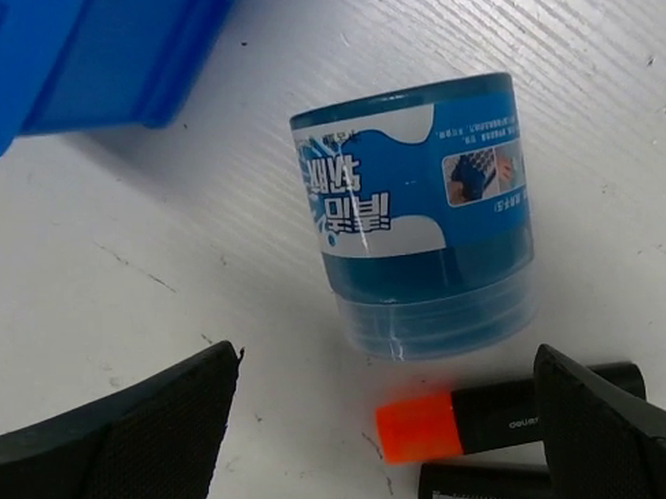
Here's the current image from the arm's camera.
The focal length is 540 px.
[request] Tell me the gap between the fingertips and the blue-white roll located at [412, 220]. (Unit: mm)
[reply] Estimated at 40 millimetres.
